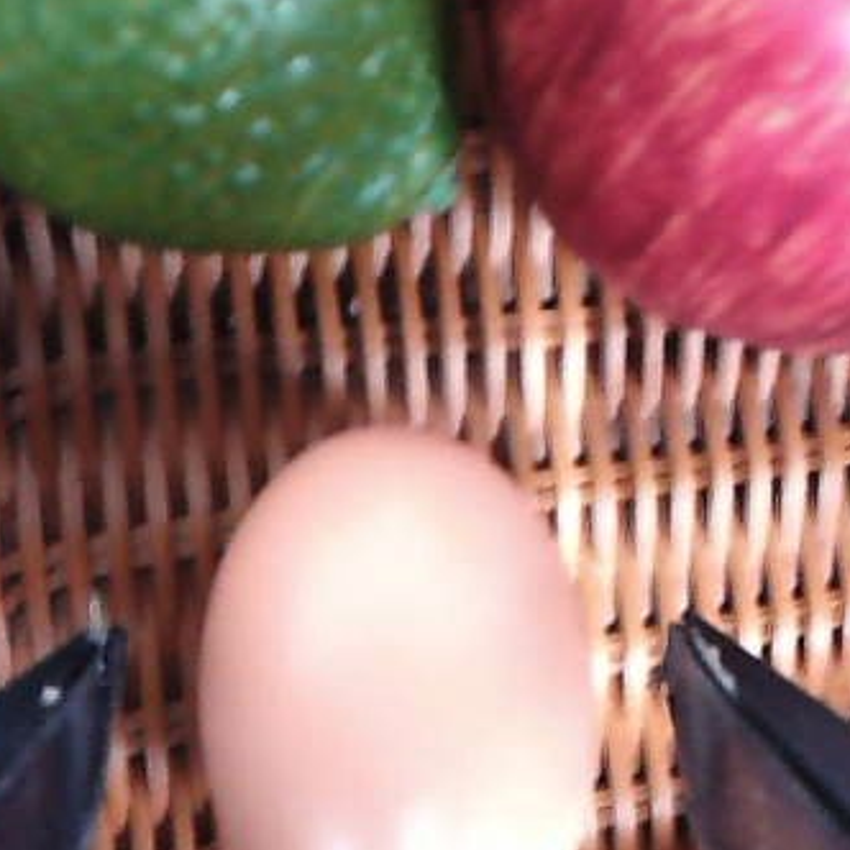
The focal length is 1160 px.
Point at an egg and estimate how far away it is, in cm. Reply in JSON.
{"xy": [400, 723], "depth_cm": 11.2}
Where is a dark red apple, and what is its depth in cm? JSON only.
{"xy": [843, 26], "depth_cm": 8.2}
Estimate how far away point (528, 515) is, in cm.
12.4
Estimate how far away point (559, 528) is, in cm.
15.3
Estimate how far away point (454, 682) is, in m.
0.112
